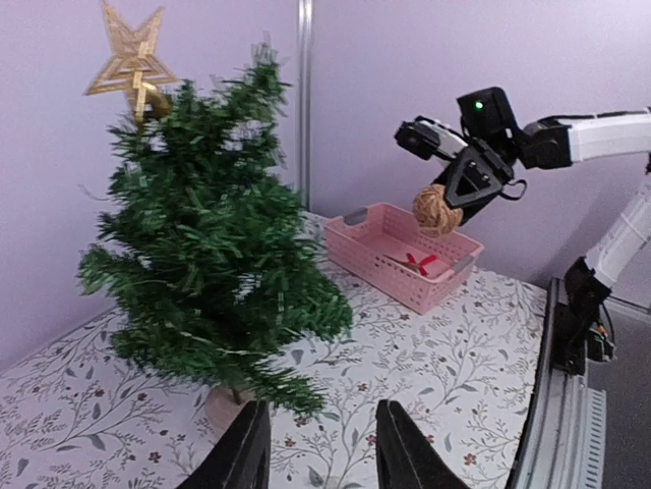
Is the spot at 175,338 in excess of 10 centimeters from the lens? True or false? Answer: true
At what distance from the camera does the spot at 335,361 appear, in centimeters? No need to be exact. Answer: 51
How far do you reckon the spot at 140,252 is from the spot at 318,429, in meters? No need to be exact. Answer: 0.33
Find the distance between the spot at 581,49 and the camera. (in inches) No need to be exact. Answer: 19
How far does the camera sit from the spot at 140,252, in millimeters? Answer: 208
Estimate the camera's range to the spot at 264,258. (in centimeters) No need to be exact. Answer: 22
